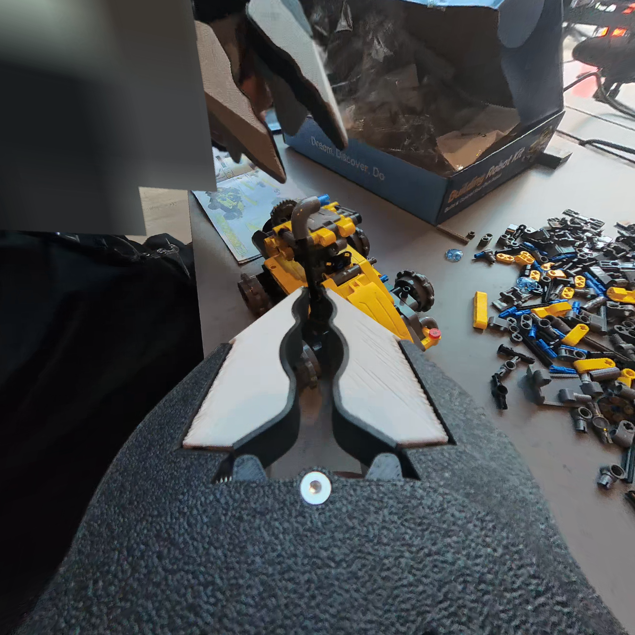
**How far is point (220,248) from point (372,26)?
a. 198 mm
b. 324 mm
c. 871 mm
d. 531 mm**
b

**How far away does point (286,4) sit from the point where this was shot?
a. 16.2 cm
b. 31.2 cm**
a

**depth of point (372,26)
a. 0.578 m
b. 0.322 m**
b

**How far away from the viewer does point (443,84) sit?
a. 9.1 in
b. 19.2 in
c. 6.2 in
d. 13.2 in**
d

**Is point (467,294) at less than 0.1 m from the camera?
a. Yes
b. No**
b

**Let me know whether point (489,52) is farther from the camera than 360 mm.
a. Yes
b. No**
b

